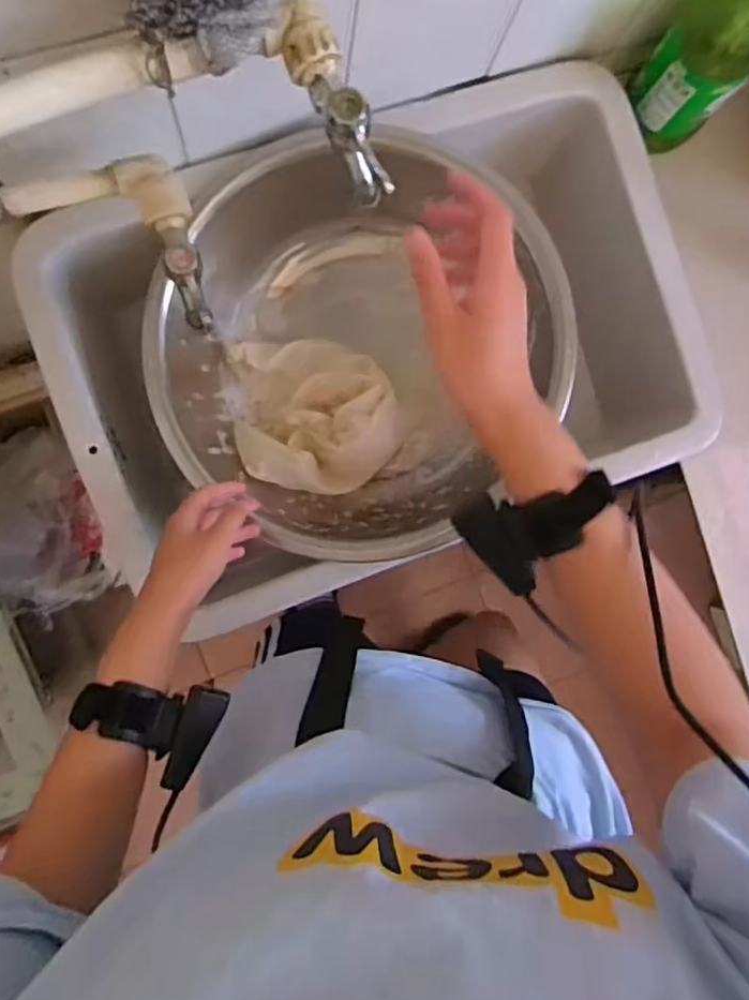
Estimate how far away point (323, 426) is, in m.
0.681
